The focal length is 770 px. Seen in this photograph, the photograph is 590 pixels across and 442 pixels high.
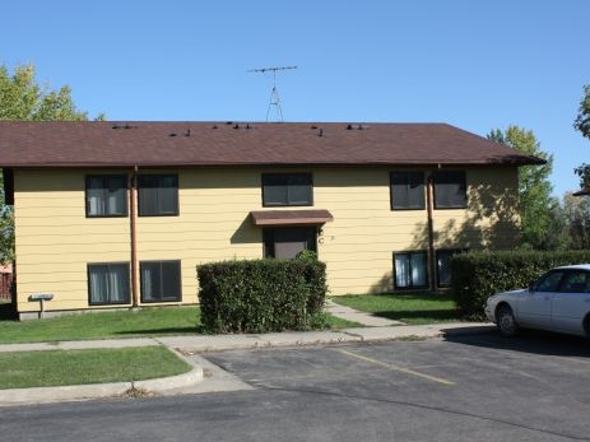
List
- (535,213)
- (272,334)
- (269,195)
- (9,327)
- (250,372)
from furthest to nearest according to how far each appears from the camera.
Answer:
1. (535,213)
2. (269,195)
3. (9,327)
4. (272,334)
5. (250,372)

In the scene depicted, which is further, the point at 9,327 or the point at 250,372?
the point at 9,327

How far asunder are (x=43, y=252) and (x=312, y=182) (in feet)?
29.4

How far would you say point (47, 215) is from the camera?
927 inches

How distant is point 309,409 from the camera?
27.5ft

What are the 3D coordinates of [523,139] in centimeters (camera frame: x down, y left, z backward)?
(-636, -1780, -6058)

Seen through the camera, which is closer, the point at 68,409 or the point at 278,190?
the point at 68,409

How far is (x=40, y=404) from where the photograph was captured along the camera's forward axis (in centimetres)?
915

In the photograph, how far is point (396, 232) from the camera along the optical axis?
2662 cm

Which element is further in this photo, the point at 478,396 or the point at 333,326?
the point at 333,326

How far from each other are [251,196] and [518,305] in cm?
1243

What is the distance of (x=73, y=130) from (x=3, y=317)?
6.94 metres

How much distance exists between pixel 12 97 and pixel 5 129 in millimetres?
20666

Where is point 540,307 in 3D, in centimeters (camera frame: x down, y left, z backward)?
(155, -441, -1389)

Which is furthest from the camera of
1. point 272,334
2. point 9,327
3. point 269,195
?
point 269,195

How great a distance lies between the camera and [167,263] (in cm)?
2449

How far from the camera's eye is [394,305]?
73.9 ft

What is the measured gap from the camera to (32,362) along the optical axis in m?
11.8

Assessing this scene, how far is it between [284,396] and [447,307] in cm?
1247

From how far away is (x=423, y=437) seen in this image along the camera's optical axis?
6987mm

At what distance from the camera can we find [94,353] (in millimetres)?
12845

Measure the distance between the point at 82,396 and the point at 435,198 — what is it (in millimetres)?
19394

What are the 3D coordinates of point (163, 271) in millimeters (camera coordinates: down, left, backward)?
(1621, 4175, -24424)
